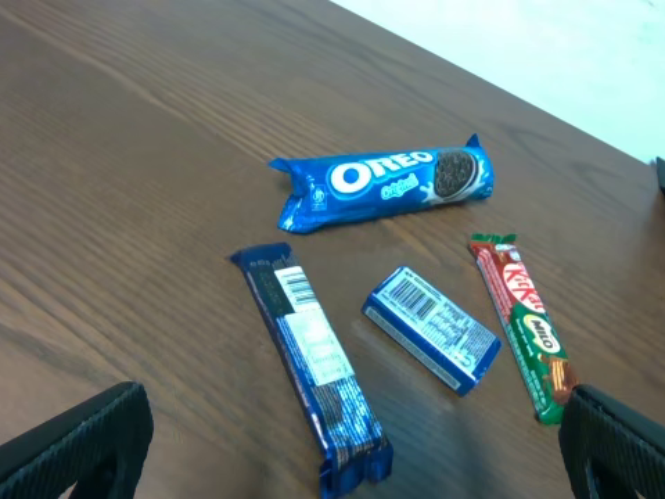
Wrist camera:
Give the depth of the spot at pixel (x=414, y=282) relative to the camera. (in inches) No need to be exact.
about 11 in

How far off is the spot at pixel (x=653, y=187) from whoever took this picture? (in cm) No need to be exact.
about 50 cm

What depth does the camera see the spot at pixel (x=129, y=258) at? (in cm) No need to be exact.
about 26 cm

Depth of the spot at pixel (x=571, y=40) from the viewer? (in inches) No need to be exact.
about 20 in

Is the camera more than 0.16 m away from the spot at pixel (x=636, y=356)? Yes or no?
yes

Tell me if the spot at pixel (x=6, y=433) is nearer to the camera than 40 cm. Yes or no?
yes

